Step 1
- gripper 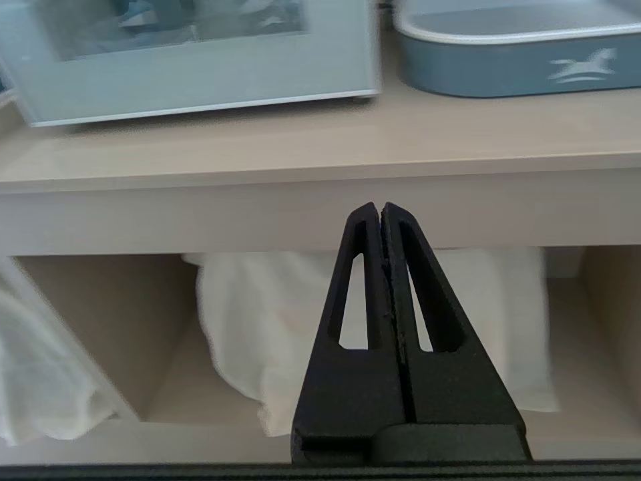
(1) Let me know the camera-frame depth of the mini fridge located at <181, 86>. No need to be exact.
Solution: 18 in
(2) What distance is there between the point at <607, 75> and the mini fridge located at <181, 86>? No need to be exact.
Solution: 17 in
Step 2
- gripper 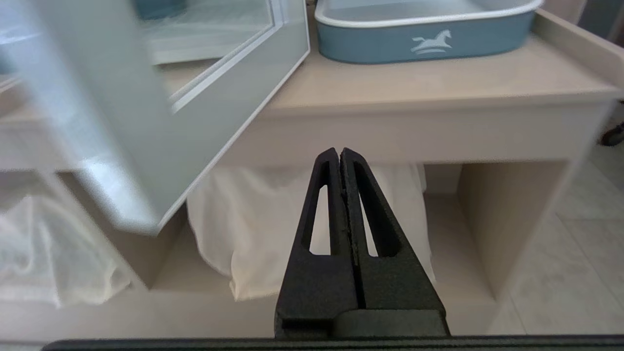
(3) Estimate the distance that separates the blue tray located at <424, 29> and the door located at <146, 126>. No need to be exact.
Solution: 16 in
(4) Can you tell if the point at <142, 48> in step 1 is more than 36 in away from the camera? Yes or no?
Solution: No
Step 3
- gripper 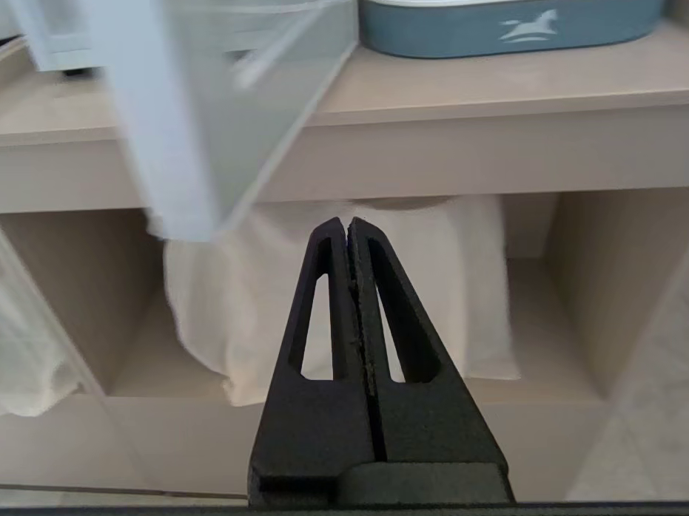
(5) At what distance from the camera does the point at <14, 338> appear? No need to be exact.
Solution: 31 in
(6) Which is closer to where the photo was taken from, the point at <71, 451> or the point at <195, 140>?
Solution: The point at <195, 140>
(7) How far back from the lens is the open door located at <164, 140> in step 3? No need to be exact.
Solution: 9 in
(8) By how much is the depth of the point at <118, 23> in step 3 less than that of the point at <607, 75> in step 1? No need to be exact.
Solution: 8 in
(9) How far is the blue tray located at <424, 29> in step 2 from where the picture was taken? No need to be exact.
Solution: 17 in
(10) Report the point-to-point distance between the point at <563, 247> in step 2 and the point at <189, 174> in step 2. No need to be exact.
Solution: 56 in
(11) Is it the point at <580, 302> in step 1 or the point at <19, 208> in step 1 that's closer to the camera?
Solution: The point at <19, 208> in step 1
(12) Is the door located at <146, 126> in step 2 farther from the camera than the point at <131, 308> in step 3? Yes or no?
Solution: No
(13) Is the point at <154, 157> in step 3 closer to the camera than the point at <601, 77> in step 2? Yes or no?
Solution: Yes
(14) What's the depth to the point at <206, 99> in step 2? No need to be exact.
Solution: 11 in
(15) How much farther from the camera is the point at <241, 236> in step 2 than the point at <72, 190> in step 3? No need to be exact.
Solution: 8 in
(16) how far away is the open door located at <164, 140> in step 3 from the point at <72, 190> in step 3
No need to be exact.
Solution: 14 in
